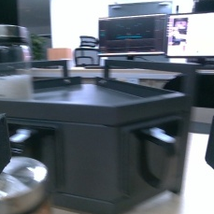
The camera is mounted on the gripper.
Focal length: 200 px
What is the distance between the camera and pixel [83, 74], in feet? ~5.5 ft
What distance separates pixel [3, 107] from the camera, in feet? ~0.7 ft
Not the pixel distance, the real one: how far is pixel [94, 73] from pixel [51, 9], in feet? ~10.7 ft
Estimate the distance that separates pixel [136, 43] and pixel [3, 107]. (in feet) ~6.0 ft
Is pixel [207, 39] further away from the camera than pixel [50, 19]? no
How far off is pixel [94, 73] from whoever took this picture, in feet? ~5.5 ft
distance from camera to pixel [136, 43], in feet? ~6.2 ft
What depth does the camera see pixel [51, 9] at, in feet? ~13.8 ft
